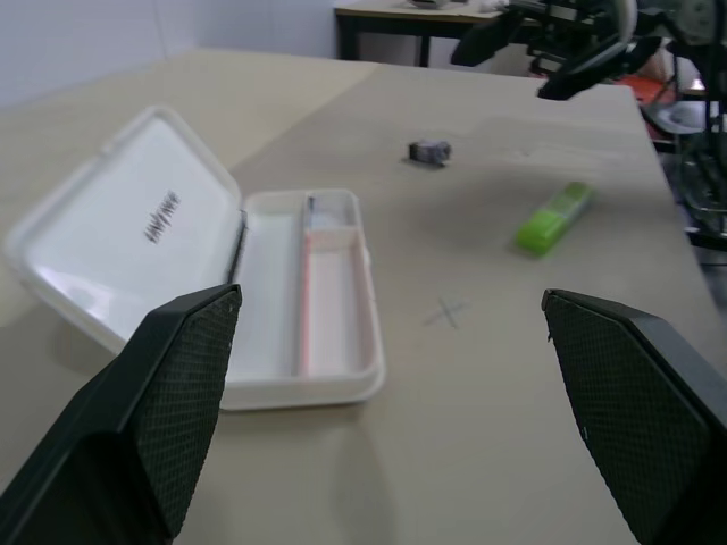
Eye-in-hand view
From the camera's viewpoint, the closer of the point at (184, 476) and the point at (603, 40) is the point at (184, 476).
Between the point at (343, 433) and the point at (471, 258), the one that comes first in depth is the point at (343, 433).
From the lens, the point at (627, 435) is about 7.1 centimeters away.
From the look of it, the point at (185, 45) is 81.4 centimeters from the camera.
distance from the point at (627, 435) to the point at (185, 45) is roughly 94.2 centimeters
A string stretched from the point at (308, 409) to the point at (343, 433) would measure 1.9 centimeters.
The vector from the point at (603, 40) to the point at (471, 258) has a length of 17.8 centimeters.
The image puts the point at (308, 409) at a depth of 19.2 centimeters.
